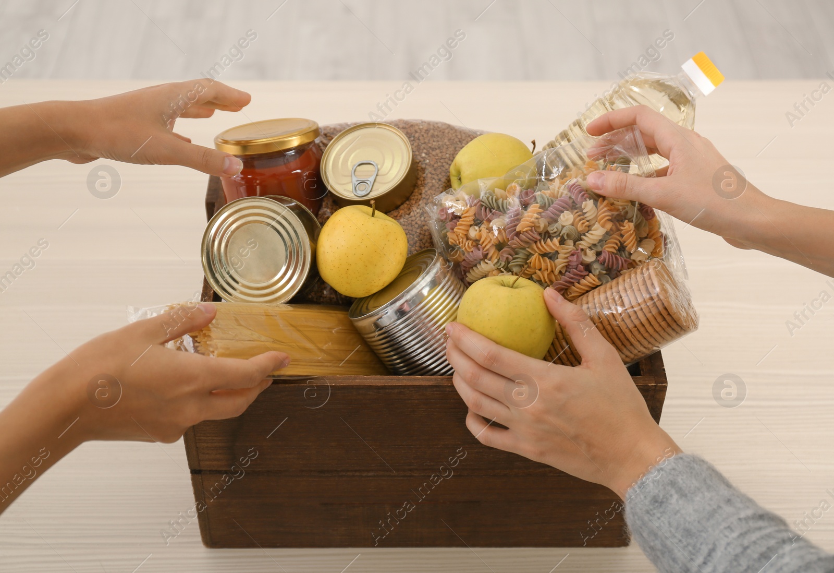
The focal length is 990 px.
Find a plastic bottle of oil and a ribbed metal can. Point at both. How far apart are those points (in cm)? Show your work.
Plastic bottle of oil: at (653, 97), depth ≈ 89.8 cm
Ribbed metal can: at (411, 315), depth ≈ 80.7 cm
Offset in the image plane ≈ 29.5 cm
Depth offset = 89.8 - 80.7 = 9.1 cm
Total distance = √(offset in the image plane² + depth offset²) = √(29.5² + 9.1²) = 30.9 cm
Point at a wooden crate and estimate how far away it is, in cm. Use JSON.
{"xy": [385, 472], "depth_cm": 82.5}
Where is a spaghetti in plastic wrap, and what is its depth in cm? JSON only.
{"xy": [281, 332], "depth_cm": 81.4}
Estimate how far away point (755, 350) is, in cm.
101.8
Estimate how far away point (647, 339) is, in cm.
77.1
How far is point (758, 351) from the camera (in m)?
1.02
